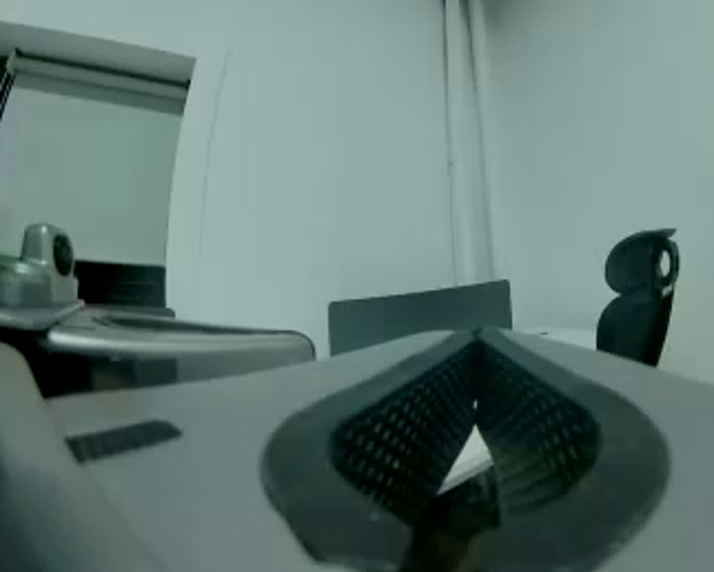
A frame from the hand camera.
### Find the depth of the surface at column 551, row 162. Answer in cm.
127.5 cm

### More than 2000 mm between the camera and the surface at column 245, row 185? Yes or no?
no

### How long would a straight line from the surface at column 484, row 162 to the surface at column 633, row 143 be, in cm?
71.6 cm

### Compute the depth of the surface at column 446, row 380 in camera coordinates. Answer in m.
0.092 m

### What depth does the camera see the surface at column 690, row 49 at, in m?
0.609 m

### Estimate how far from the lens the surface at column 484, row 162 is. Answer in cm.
146.7 cm

